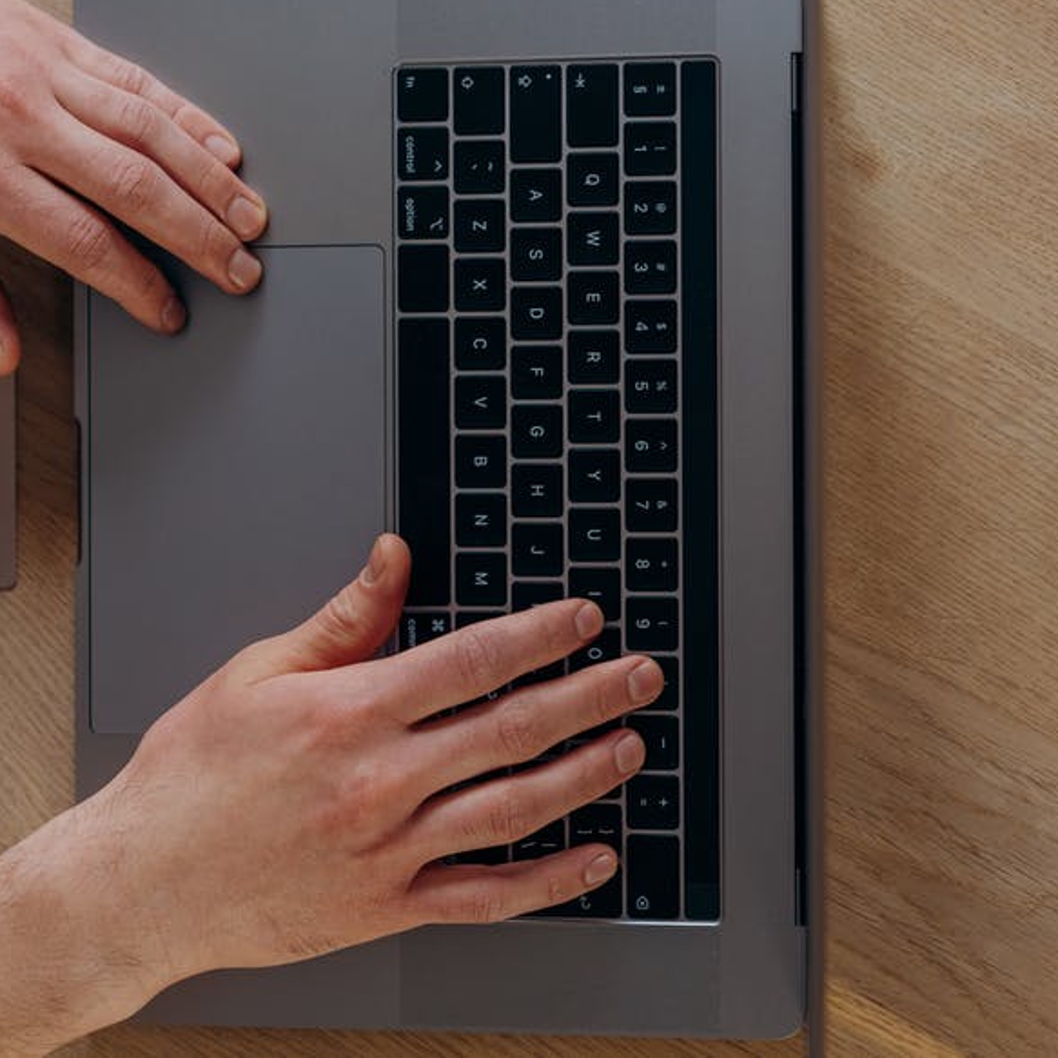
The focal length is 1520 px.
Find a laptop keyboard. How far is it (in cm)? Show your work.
Position in the image: (568, 407)
Edges: (529, 68), (634, 917)
Span in the image = √((634 - 529)² + (917 - 68)²) = 855 px
Real span ≈ 27.1 cm
Distance from the camera = focal length · real span / span in the image = 1520 · 27.1 / 855 = 48.2 cm
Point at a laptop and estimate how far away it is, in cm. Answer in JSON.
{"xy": [492, 425], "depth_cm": 48.3}
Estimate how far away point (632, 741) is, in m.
0.466
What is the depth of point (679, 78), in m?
0.480
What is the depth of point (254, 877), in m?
0.467
